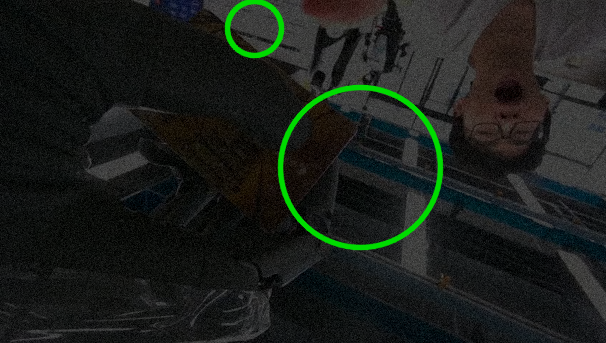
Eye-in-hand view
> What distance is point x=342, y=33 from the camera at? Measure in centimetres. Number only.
167
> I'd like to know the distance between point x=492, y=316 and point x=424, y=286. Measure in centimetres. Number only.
50
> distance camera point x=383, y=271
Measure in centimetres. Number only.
244
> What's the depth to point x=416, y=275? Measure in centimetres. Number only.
241
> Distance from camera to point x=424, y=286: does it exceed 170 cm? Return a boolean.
true
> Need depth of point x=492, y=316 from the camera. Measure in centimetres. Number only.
224
